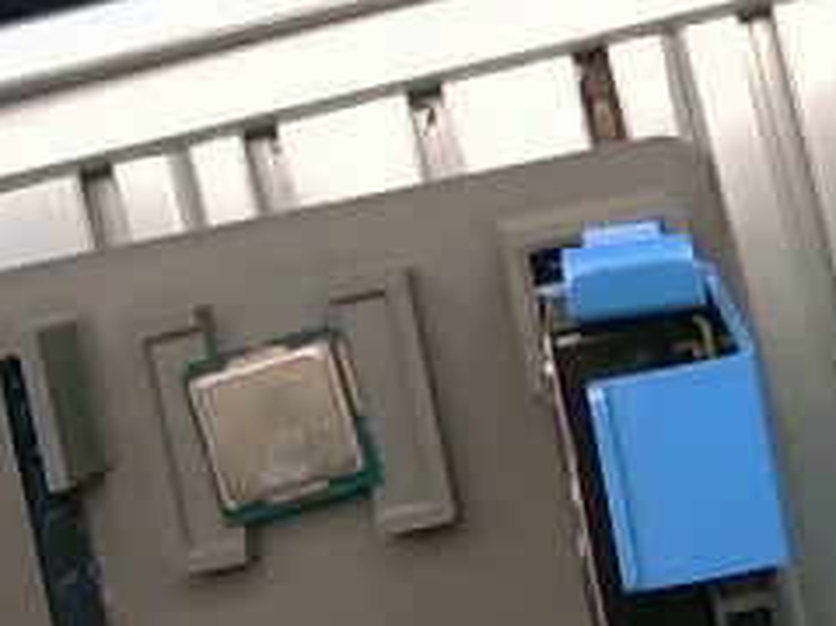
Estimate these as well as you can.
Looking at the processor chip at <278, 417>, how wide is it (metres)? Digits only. 0.034
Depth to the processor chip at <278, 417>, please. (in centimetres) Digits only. 30.6
